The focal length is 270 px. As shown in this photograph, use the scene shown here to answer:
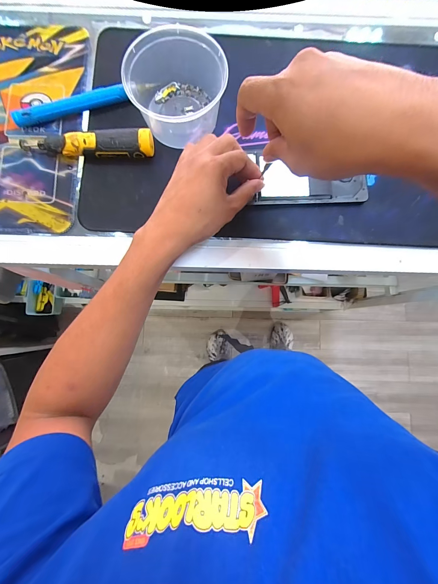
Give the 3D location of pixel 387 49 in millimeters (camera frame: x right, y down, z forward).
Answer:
(240, -345, 380)

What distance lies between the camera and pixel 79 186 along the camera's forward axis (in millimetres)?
349

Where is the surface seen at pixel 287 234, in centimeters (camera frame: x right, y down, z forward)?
(8.9, -7.4, 34.5)

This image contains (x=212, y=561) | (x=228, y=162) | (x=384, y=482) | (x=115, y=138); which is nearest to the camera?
(x=212, y=561)

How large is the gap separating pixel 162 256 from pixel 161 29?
260mm

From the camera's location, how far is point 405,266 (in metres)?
0.336

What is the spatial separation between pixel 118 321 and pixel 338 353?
135.7 centimetres

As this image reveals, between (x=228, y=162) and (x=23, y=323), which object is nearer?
(x=228, y=162)

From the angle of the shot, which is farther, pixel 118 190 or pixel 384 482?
pixel 118 190

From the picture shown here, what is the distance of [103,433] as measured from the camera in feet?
4.404

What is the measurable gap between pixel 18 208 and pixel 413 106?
41.7 centimetres

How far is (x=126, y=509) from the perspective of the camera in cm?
17.9

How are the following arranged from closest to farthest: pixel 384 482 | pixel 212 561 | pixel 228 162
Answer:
1. pixel 212 561
2. pixel 384 482
3. pixel 228 162

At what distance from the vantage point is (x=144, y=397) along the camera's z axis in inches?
52.80

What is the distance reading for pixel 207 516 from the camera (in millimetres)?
157

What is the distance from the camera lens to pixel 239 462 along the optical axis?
18.7 centimetres

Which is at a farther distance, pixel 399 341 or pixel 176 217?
pixel 399 341

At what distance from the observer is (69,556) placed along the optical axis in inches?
6.48

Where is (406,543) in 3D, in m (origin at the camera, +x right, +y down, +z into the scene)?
(0.097, 0.130, 0.138)

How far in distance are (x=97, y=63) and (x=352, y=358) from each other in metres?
1.496

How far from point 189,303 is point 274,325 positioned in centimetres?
50.2

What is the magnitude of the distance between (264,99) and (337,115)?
2.30 inches

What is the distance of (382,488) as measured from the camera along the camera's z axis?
0.541 feet
